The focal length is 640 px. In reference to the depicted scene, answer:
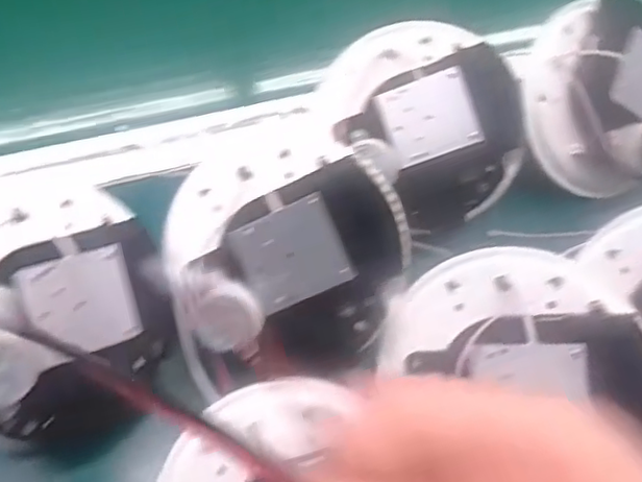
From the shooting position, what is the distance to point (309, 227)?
0.307m

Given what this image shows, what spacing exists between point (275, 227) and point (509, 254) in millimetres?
114

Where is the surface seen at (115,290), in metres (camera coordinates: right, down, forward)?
(-0.098, 0.023, 0.298)

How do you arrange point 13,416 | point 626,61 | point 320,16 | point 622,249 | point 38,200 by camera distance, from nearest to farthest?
point 13,416 < point 38,200 < point 622,249 < point 626,61 < point 320,16

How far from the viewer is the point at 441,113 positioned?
14.38 inches

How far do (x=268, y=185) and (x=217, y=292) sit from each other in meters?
0.064

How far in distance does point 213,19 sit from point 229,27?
36mm

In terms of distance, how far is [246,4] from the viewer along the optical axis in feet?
3.954

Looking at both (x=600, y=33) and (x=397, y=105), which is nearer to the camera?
(x=397, y=105)

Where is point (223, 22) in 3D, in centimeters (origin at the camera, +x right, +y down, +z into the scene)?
(-19.0, -42.3, 122.6)

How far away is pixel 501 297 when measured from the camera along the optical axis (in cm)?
31.5

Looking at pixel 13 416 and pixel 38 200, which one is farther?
pixel 38 200

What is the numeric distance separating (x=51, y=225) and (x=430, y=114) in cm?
21.2

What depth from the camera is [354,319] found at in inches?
12.79

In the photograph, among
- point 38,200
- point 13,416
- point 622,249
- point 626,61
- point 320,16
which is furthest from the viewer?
point 320,16

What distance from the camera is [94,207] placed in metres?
0.322

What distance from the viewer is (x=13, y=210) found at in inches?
11.70

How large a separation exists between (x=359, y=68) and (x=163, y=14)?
0.947 meters

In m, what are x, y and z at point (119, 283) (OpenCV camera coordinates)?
(-0.096, 0.020, 0.299)

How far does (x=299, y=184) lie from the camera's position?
33.1cm

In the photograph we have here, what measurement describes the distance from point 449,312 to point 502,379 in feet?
0.153

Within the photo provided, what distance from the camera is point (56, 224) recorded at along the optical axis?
0.308 m

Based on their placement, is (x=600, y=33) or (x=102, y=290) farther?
(x=600, y=33)
